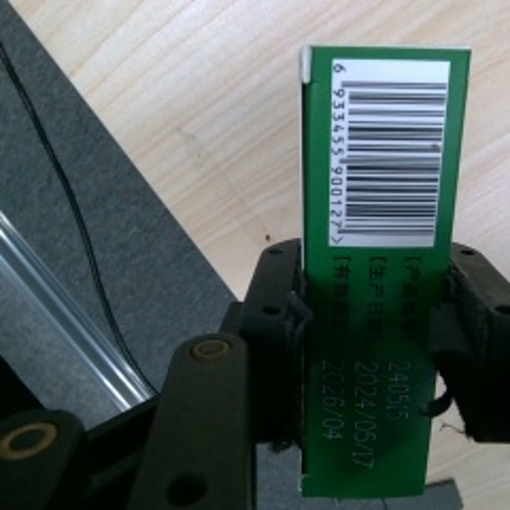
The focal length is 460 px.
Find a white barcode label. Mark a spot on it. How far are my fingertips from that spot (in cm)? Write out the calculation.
Where the fingertips would meet: pixel (369, 281), depth ≈ 11.2 cm
White barcode label: pixel (387, 92), depth ≈ 8.0 cm
Ahead = object depth − fingertip depth = 8.0 − 11.2 = -3.2 cm
Right of the fingertips ≈ 0.0 cm
Down from the fingertips ≈ -3.5 cm
Straight-line distance = √(ahead² + right² + down²) = √((-3.2)² + 0.0² + (-3.5)²) = 4.7 cm
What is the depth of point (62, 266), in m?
0.990
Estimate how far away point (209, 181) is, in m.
0.229
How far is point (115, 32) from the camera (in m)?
0.211
